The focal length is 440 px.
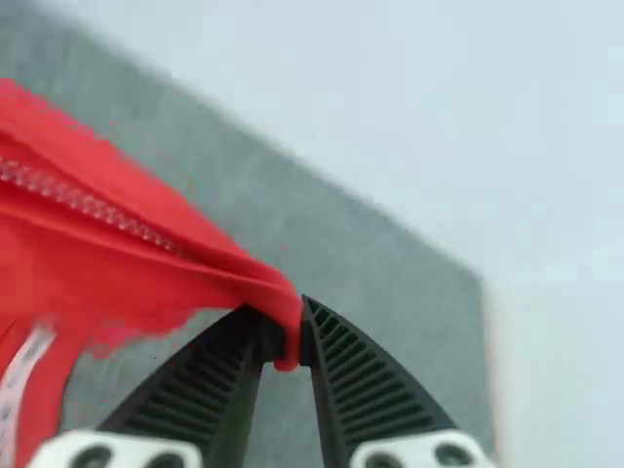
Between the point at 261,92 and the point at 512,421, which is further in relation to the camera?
the point at 512,421

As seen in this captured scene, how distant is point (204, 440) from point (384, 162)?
354mm

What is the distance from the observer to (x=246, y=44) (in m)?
0.330

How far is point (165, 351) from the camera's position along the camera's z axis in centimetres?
26.6

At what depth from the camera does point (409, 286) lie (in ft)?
1.514

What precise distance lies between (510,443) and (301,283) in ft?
0.951

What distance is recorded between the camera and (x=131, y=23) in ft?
1.080

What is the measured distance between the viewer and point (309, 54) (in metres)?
0.329

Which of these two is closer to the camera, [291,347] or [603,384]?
[291,347]

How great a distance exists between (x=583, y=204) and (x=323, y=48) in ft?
0.929

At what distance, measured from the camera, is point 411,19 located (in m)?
0.296

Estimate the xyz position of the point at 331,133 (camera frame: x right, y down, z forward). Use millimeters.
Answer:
(20, -86, 389)

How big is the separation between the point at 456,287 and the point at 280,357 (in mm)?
430

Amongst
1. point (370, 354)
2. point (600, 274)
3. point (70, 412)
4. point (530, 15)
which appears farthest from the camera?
point (600, 274)

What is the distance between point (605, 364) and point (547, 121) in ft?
0.797

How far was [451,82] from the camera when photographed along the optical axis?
0.331 meters

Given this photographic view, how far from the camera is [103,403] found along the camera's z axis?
242 millimetres

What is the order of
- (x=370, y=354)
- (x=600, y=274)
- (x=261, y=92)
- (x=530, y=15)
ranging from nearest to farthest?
(x=370, y=354)
(x=530, y=15)
(x=261, y=92)
(x=600, y=274)

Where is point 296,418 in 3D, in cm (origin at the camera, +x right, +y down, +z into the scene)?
(-0.8, 13.7, 32.1)

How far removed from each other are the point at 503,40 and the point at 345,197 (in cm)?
20.3

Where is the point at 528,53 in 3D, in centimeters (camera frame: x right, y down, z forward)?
(15.1, -12.1, 30.3)

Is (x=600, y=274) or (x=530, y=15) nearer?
(x=530, y=15)

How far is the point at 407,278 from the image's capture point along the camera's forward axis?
464mm
